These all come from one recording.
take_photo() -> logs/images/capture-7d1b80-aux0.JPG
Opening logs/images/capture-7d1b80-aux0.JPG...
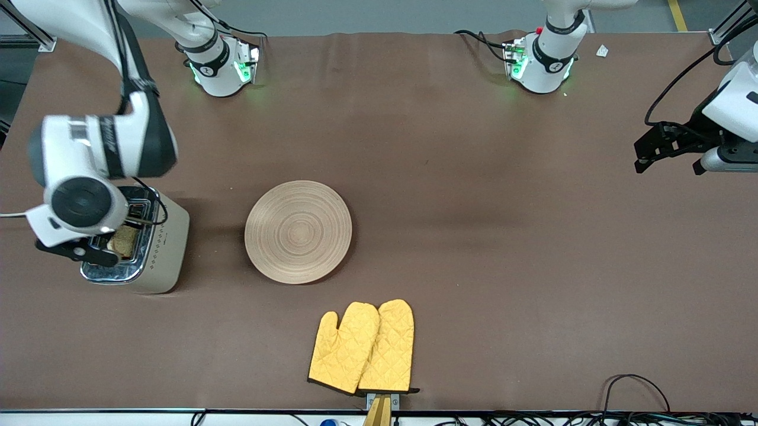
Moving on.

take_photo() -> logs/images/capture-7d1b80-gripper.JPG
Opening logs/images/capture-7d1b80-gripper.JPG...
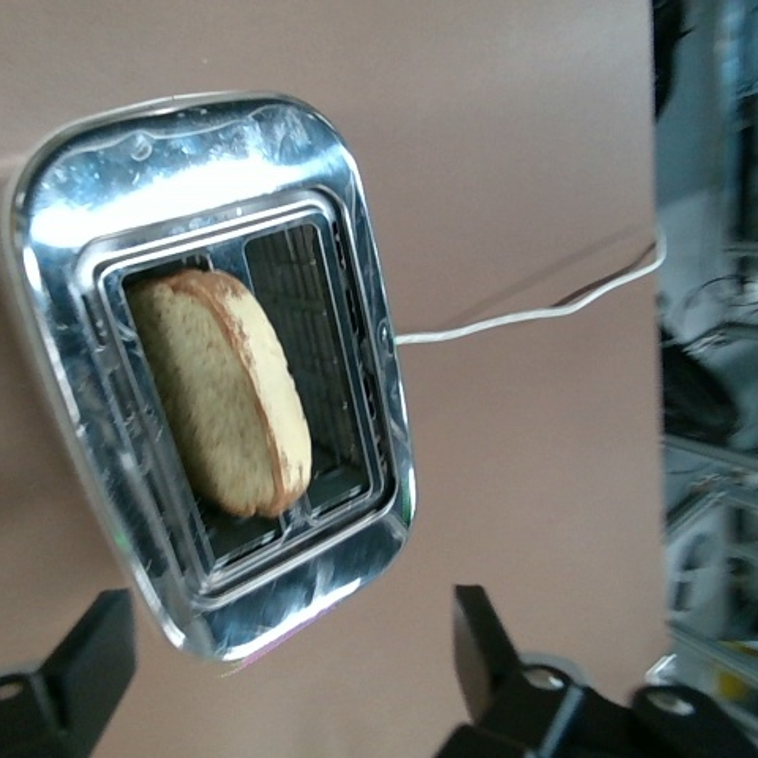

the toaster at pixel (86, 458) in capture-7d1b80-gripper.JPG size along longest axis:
24.8 cm
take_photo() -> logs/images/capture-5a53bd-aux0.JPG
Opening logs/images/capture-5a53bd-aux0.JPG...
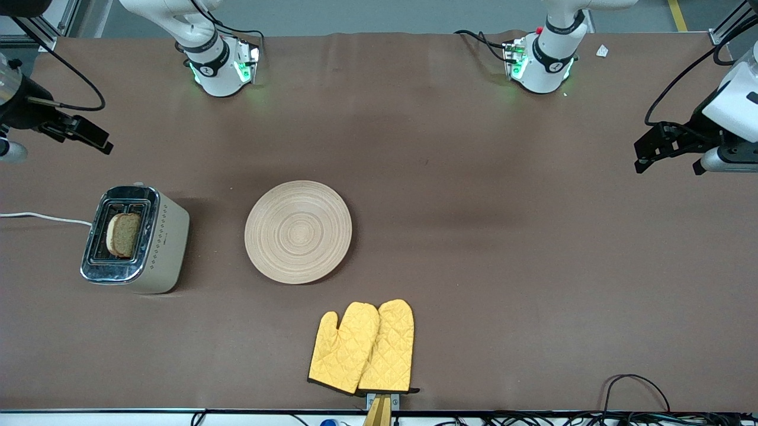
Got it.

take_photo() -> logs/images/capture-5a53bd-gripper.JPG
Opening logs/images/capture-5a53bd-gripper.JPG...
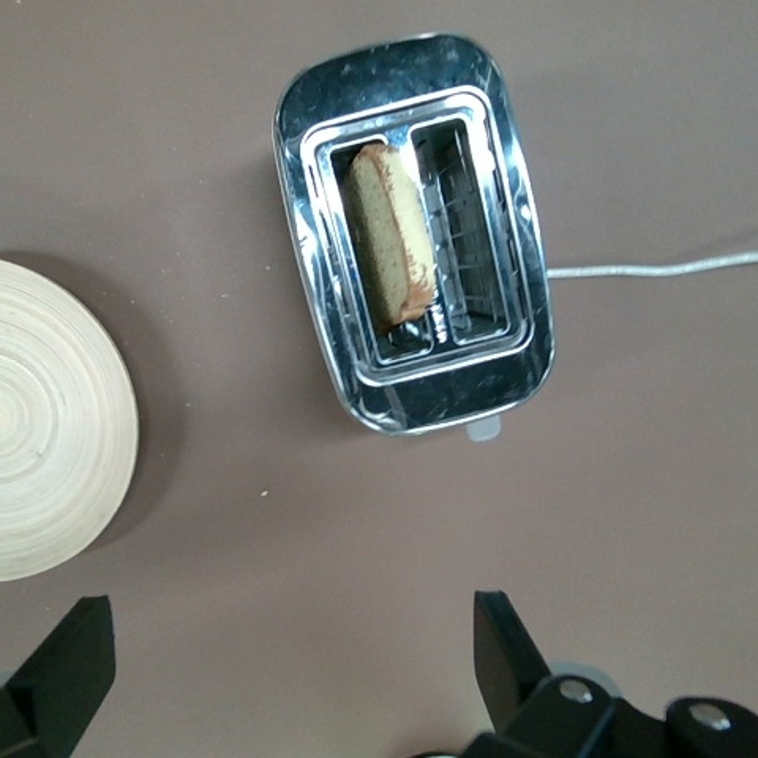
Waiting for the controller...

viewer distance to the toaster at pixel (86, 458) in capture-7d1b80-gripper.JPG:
23.9 cm
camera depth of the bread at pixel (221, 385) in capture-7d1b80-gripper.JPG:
23.8 cm
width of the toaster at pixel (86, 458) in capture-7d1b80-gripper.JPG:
15.5 cm
